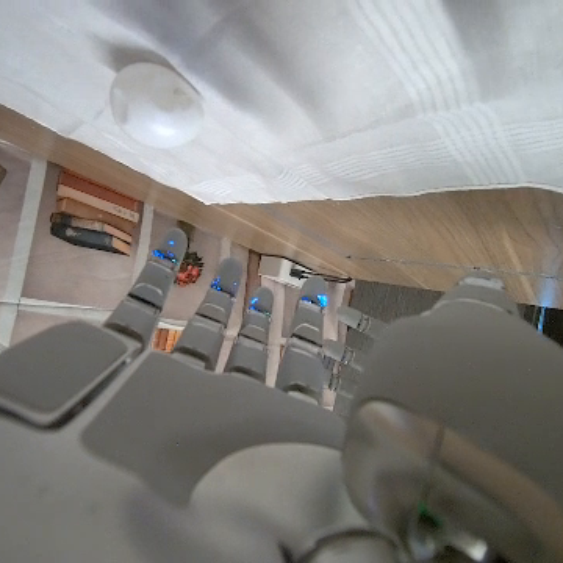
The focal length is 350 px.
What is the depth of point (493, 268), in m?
0.425
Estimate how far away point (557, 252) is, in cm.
32.5
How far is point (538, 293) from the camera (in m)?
0.479
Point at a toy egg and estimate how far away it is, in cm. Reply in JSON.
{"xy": [158, 102], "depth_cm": 19.8}
